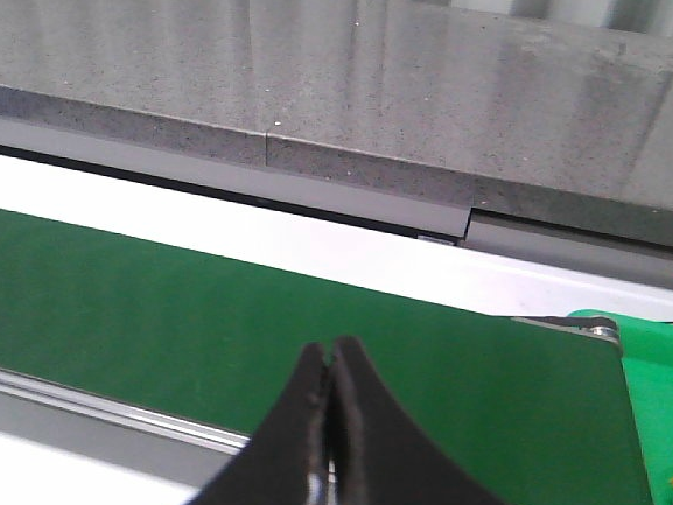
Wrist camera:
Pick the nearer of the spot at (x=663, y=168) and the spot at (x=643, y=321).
the spot at (x=643, y=321)
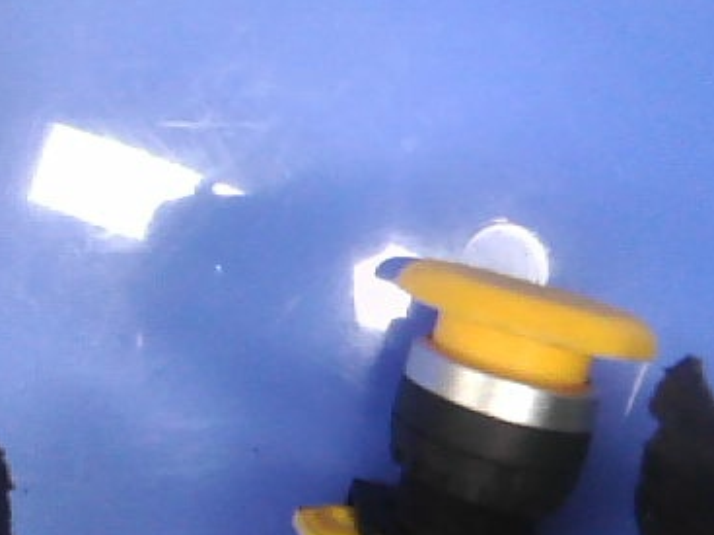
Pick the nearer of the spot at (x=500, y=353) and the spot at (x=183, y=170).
the spot at (x=500, y=353)
